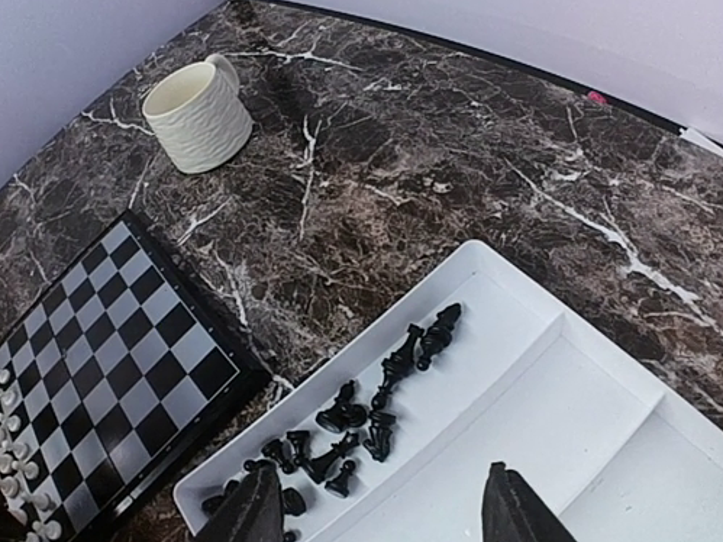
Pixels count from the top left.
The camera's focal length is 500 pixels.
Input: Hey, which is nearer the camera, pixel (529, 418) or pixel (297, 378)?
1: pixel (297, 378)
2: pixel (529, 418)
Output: 2: pixel (529, 418)
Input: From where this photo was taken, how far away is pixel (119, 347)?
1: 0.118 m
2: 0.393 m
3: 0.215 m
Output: 2: 0.393 m
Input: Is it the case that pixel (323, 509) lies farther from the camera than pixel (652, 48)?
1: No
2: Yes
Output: 1: No
